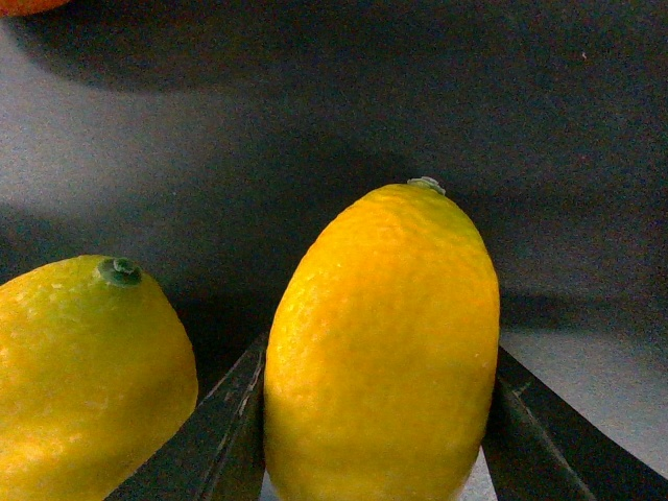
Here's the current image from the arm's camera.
Of the shelf tabletop at [314, 104] and the adjacent lemon at [85, 387], the one in front from the camera's view is the adjacent lemon.
Relative to the camera, the spot at [629, 358] sits at a depth of 4 inches.
Looking through the camera, the spot at [249, 413] is about 3 inches away.
Relative to the camera, the spot at [72, 102] sits at a depth of 5 inches.
The direct distance between the adjacent lemon at [85, 387] and the shelf tabletop at [314, 104] works out to 4 inches.
